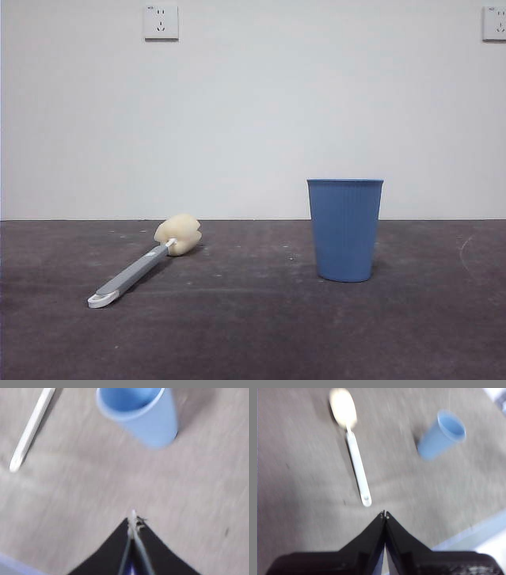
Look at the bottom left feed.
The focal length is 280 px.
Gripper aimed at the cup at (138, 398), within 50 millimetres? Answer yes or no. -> yes
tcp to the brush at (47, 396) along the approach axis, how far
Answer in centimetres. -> 39.7 centimetres
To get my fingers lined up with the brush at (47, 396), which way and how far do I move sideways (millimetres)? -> left: 149 millimetres
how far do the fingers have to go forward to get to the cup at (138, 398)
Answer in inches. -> 10.8 inches
